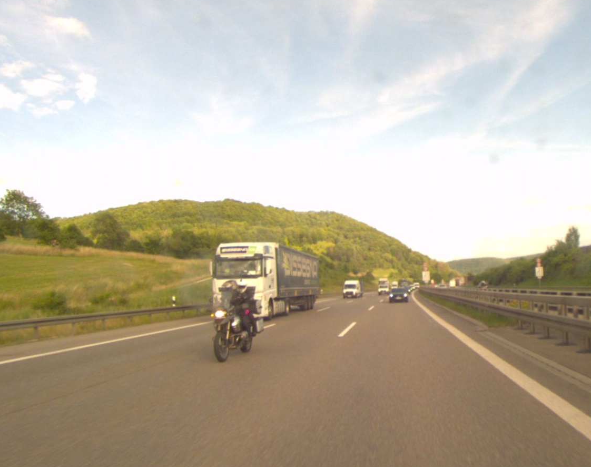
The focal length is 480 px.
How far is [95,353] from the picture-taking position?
14.4 meters

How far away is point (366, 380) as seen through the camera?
320 inches

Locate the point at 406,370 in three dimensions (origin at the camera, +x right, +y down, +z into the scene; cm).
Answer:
(222, 267, 885)

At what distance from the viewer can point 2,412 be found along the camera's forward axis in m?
7.62

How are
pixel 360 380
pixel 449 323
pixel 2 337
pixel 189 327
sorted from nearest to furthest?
1. pixel 360 380
2. pixel 449 323
3. pixel 2 337
4. pixel 189 327

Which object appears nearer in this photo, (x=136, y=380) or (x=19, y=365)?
(x=136, y=380)

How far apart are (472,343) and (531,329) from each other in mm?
2002

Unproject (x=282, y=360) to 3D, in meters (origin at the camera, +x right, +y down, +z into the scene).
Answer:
(-0.19, 2.92, 10.93)

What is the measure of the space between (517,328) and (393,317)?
31.1 ft

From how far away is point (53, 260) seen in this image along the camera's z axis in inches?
2951

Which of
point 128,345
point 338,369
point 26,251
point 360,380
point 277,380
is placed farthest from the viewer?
point 26,251

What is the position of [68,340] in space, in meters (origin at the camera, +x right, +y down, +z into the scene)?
(-7.72, 3.94, 18.66)

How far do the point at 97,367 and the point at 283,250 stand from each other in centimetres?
1598

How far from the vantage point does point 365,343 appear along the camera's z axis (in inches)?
528

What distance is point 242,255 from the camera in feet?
77.5

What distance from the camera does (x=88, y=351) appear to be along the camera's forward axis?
1483cm

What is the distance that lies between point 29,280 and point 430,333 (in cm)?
4934

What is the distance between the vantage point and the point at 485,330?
14990 millimetres

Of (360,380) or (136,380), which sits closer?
(360,380)

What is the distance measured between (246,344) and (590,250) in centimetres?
7107

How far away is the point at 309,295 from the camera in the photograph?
34.2 metres

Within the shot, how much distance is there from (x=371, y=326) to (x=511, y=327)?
605 cm

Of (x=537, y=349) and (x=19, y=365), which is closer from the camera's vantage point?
(x=537, y=349)
